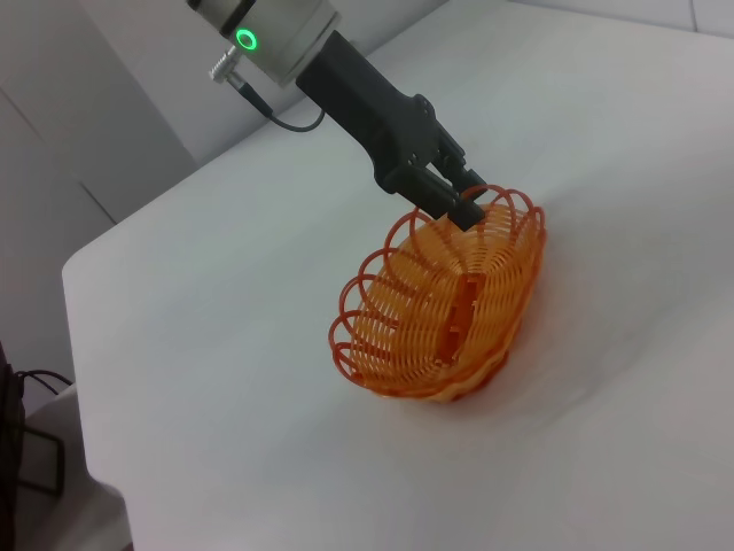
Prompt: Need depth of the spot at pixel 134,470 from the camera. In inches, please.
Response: approximately 19.5 in

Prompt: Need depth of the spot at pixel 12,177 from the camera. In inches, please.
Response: approximately 42.7 in

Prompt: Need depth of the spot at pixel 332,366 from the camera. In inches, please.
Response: approximately 19.0 in

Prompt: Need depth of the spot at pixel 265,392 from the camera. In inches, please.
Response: approximately 19.4 in

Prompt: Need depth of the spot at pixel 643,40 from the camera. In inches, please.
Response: approximately 24.4 in

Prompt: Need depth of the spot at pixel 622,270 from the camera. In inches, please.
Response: approximately 16.9 in

